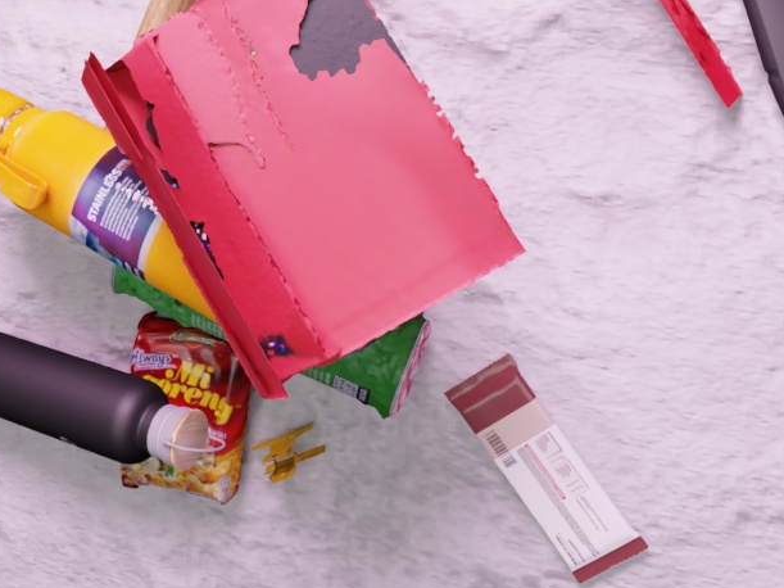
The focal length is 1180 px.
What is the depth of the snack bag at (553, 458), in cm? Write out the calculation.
Opposite edges: (477, 371), (615, 565)
Physical size parallel to the image plane ≈ 16.3 cm
Size in pixels = sqrt((615 - 477)^2 + (565 - 371)^2) = 238 px
Distance from the camera = focal length * physical size / size in pixels = 1180 * 16.3 / 238 = 80.8 cm
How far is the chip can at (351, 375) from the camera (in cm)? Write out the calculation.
Opposite edges: (112, 286), (428, 337)
Physical size parallel to the image plane ≈ 22.5 cm
Size in pixels = sqrt((428 - 112)^2 + (337 - 286)^2) = 320 px
Distance from the camera = focal length * physical size / size in pixels = 1180 * 22.5 / 320 = 83.0 cm
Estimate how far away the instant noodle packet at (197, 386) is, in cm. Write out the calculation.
Opposite edges: (196, 328), (178, 489)
Physical size parallel to the image plane ≈ 12.1 cm
Size in pixels = sqrt((196 - 178)^2 + (489 - 328)^2) = 162 px
Distance from the camera = focal length * physical size / size in pixels = 1180 * 12.1 / 162 = 88.1 cm
